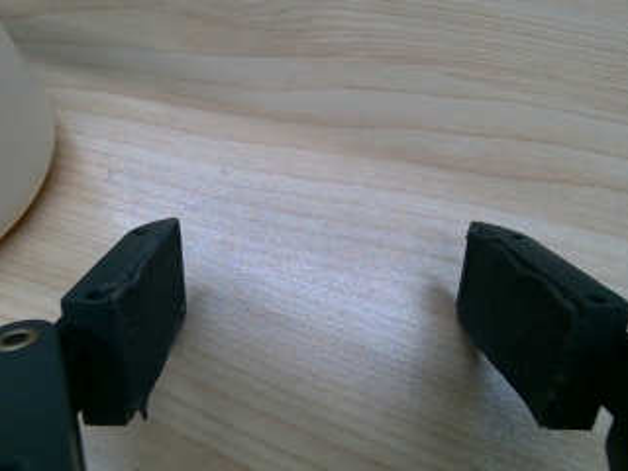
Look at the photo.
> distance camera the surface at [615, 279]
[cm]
11.4
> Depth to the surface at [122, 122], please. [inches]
5.1
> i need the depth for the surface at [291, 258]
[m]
0.112
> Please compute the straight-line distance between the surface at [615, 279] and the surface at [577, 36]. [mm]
97
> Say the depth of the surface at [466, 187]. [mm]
126
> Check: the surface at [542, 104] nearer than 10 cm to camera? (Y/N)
N.
